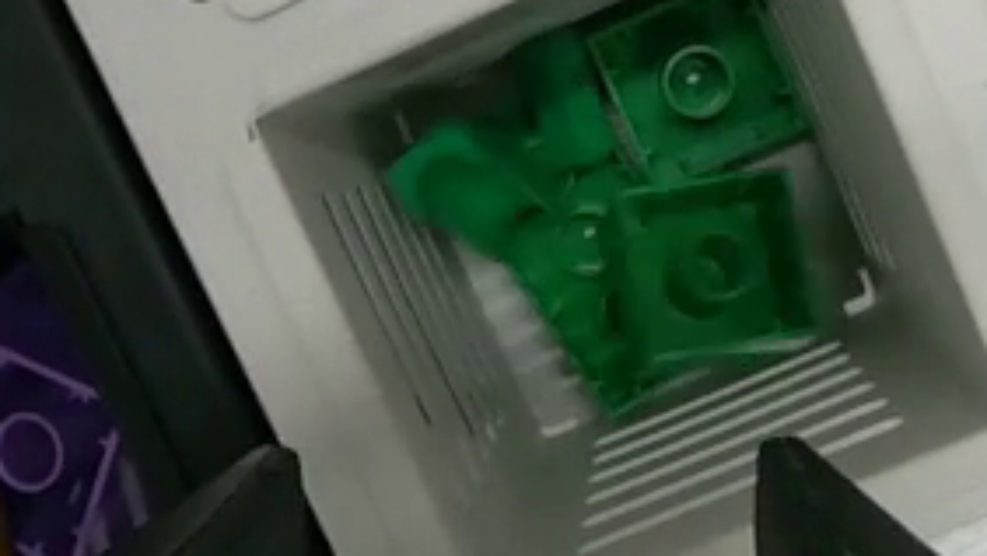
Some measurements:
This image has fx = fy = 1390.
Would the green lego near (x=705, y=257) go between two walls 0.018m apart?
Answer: Nope.
